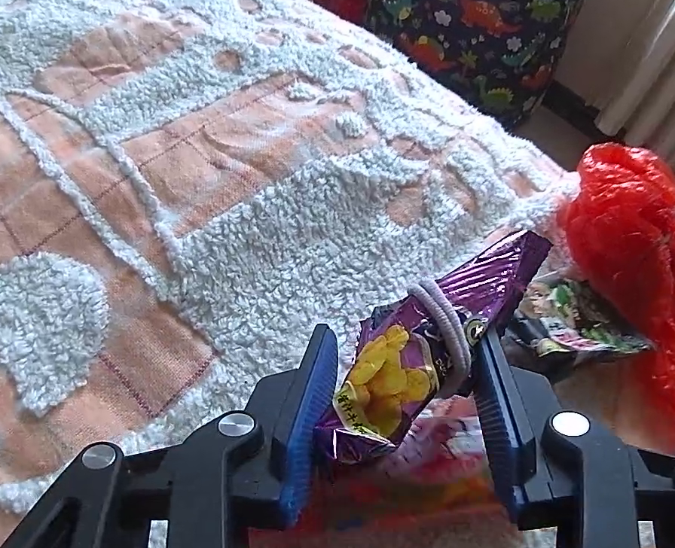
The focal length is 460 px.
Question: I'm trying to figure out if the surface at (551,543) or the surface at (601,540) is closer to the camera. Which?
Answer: surface at (601,540)

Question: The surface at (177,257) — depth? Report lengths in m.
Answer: 0.151

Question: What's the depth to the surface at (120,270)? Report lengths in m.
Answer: 0.145

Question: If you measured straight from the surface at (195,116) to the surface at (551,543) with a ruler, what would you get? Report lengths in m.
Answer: 0.220

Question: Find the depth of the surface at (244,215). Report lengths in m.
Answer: 0.164

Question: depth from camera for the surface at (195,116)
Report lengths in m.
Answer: 0.192

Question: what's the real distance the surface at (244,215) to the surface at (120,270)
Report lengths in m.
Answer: 0.049

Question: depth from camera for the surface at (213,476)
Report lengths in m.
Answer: 0.069

